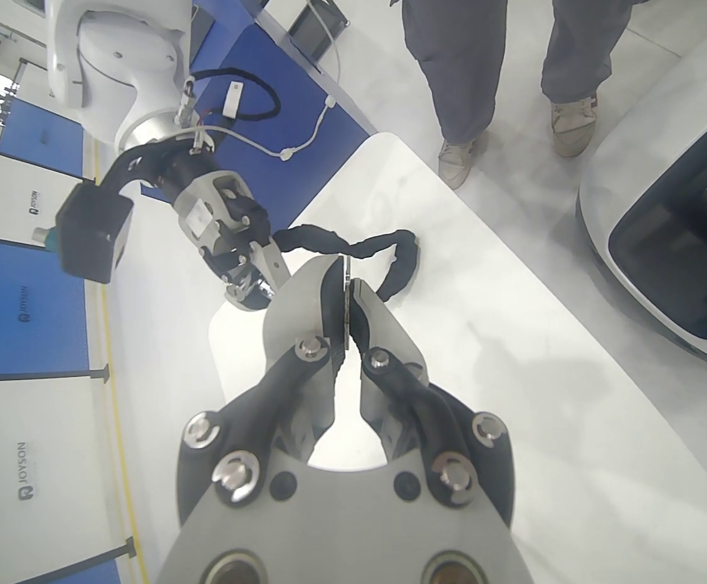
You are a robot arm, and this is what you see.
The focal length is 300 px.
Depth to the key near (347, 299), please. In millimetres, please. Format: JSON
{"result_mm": 122}
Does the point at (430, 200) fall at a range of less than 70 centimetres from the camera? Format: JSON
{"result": true}
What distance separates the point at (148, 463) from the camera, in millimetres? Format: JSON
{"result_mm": 2139}
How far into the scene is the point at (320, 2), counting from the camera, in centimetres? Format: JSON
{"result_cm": 149.3}
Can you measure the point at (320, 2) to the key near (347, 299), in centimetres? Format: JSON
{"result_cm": 209.6}
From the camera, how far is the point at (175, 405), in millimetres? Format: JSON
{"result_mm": 1990}
